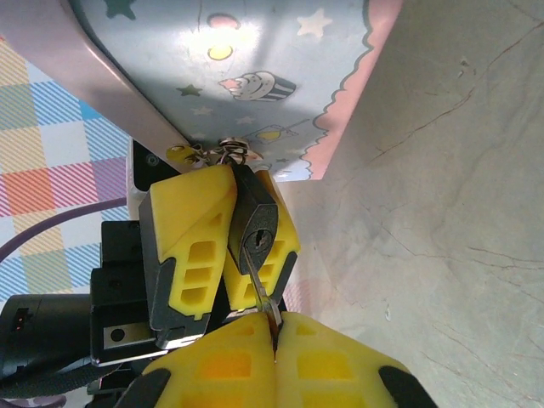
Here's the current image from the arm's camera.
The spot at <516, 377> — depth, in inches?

4.2 inches

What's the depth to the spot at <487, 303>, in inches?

4.4 inches

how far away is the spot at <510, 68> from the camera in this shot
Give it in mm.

89 millimetres

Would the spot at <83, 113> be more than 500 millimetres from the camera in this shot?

Yep

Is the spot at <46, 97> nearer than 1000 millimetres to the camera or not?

Yep

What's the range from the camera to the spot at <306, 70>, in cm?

8.2 centimetres

